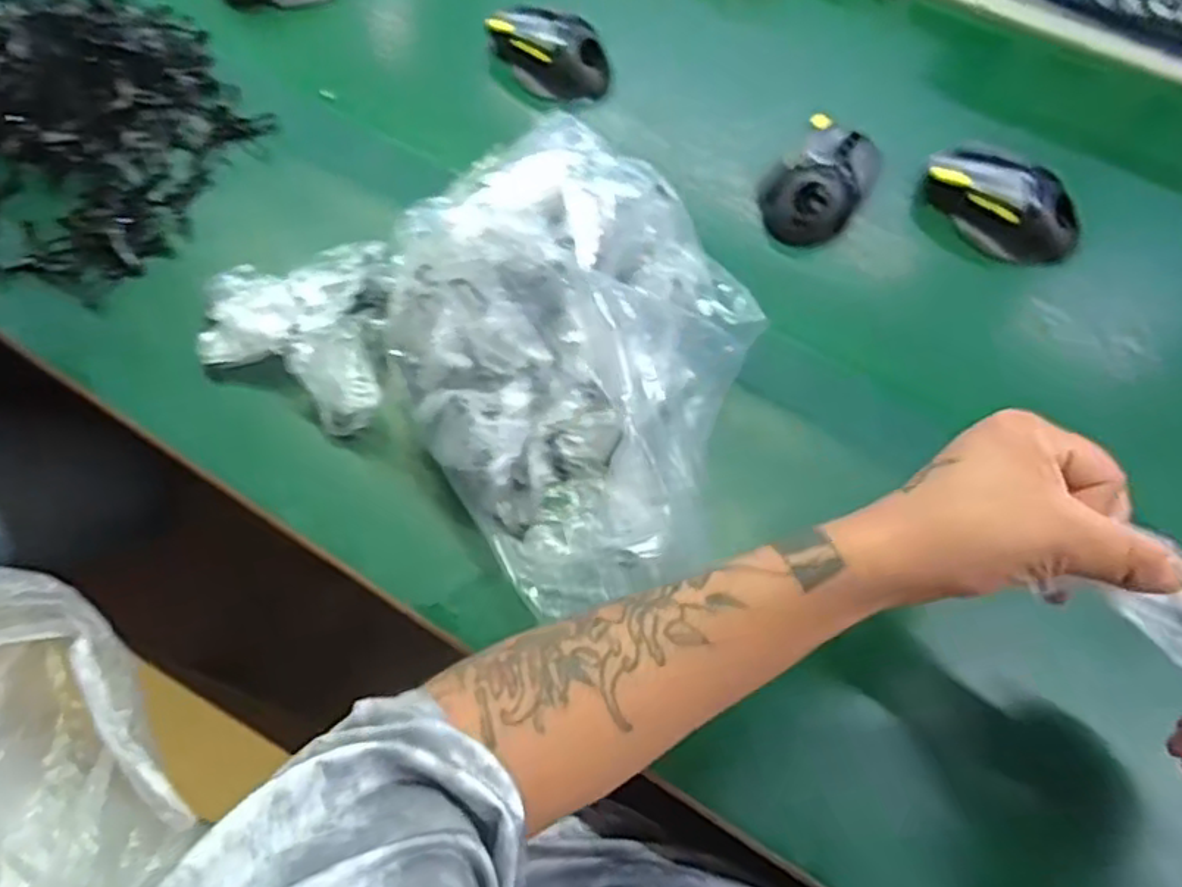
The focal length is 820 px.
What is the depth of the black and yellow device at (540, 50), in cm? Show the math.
Opposite edges: (488, 40), (611, 70)
Actual size ≈ 10.5 cm
Size in the image = √((611 − 488)² + (70 − 40)²) = 127 px
Depth = focal length × actual size / size in the image = 820 × 10.5 / 127 = 67.8 cm
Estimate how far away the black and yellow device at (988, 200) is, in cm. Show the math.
Opposite edges: (918, 186), (1079, 230)
Actual size ≈ 12.4 cm
Size in the image = √((1079 − 918)² + (230 − 186)²) = 167 px
Depth = focal length × actual size / size in the image = 820 × 12.4 / 167 = 60.9 cm
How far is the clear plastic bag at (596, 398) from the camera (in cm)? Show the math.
Opposite edges: (442, 191), (694, 568)
Actual size ≈ 28.1 cm
Size in the image = √((694 − 442)² + (568 − 191)²) = 453 px
Depth = focal length × actual size / size in the image = 820 × 28.1 / 453 = 50.9 cm
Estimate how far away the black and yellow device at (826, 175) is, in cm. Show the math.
Opposite edges: (861, 133), (774, 242)
Actual size ≈ 10.7 cm
Size in the image = √((861 − 774)² + (242 − 133)²) = 139 px
Depth = focal length × actual size / size in the image = 820 × 10.7 / 139 = 63.1 cm
